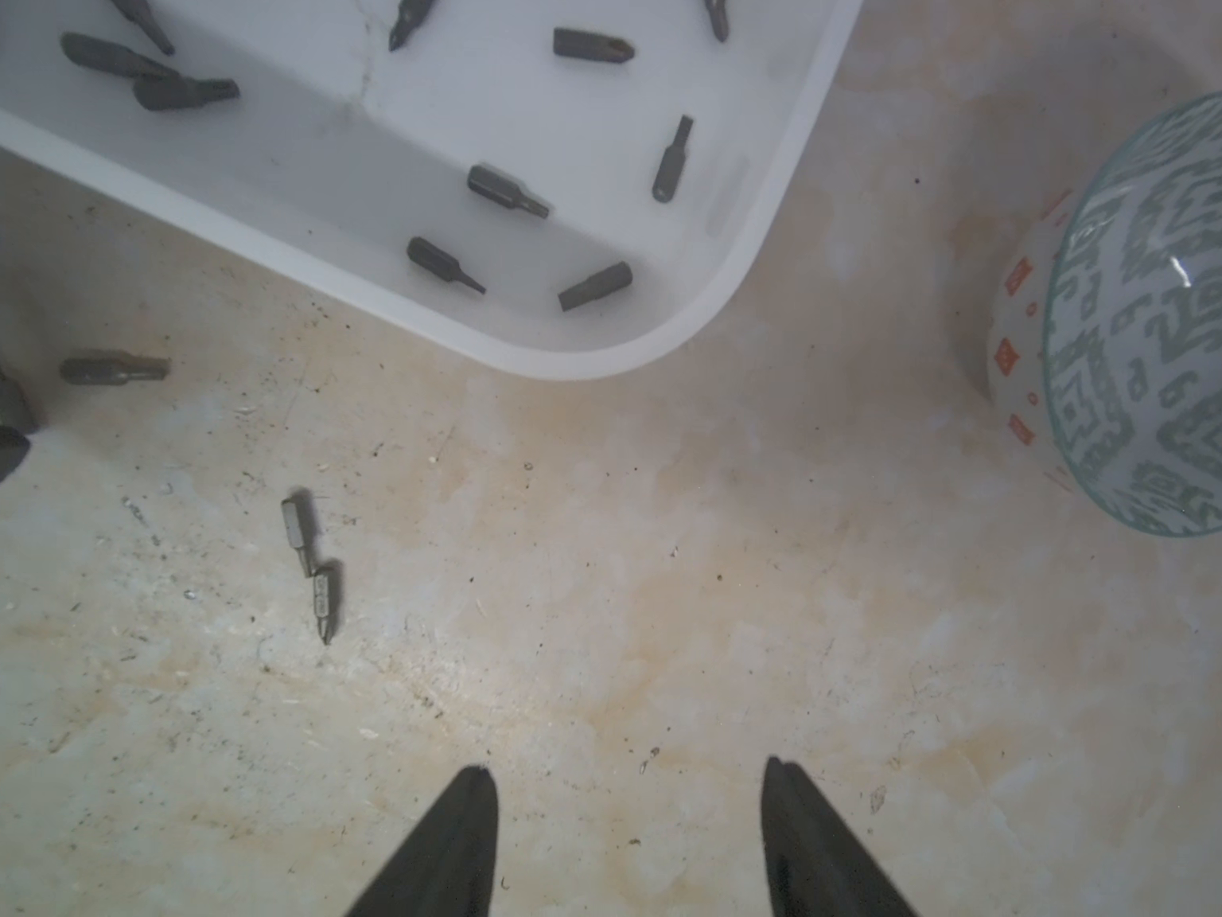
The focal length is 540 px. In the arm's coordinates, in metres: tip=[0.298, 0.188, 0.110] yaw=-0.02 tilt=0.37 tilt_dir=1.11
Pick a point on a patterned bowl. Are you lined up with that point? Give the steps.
Patterned bowl: pixel (1175, 368)
Where the gripper would land: (590, 573)
Offset right in the image ≈ 0.219 m
Offset up in the image ≈ 0.069 m
Image right, in the arm's axes = (cos(yaw), sin(yaw)) = (cos(-0.02), sin(-0.02)) = (1.000, -0.020)
Image up, in the arm's axes = (-sin(yaw), cos(yaw)) = (0.020, 1.000)
Move = offset right × image right + offset up × image up = 0.219 × (1.000, -0.020) + 0.069 × (0.020, 1.000) = (0.220, 0.065) m
Target = tip + move = (0.298, 0.188) + (0.220, 0.065) = (0.518, 0.253) m
Distance to move = √(0.220² + 0.065²) = 0.229 m
Lined up (within 0.02 m)? 0.229 ≥ 0.02, so no
